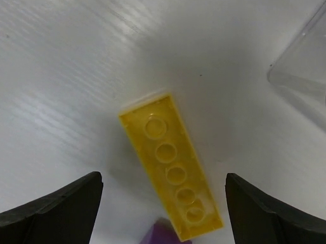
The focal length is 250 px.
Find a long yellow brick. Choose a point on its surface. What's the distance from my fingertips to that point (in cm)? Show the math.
Where the fingertips would meet: pixel (162, 178), depth ≈ 14.9 cm
Long yellow brick: pixel (172, 165), depth ≈ 14.8 cm
Ahead = object depth - fingertip depth = 14.8 - 14.9 = -0.1 cm
Right of the fingertips ≈ 0.6 cm
Down from the fingertips ≈ -0.7 cm
Straight-line distance = √(ahead² + right² + down²) = √((-0.1)² + 0.6² + (-0.7)²) = 0.9 cm
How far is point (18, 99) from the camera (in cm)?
14.1
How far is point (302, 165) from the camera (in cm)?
16.2
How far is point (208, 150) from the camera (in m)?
0.156
